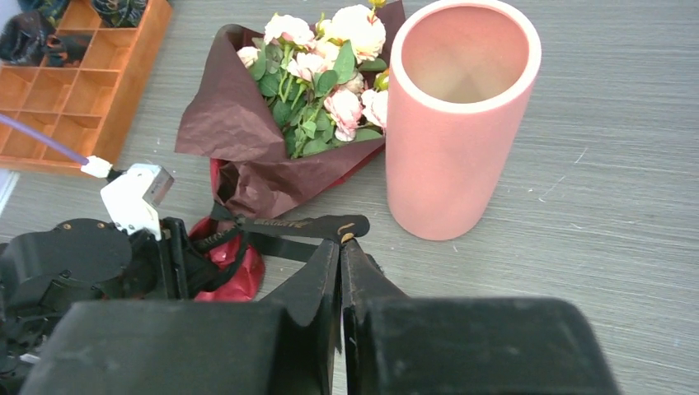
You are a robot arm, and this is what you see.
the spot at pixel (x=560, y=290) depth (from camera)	408 mm
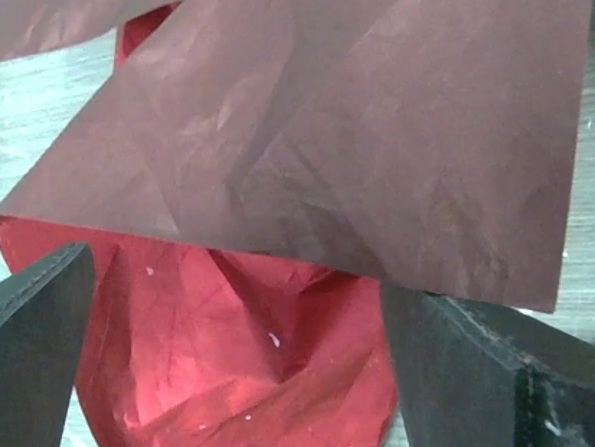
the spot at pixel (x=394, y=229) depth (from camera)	125 mm
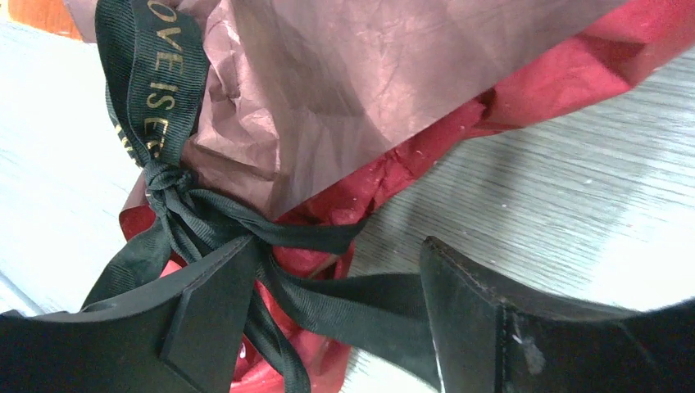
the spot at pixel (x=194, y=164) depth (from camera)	137 mm
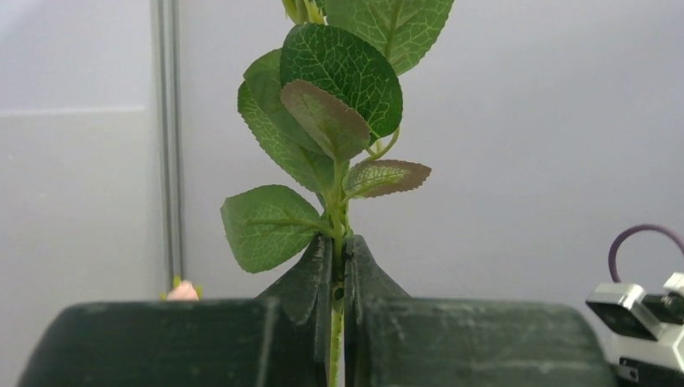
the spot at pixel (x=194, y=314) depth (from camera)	33 mm
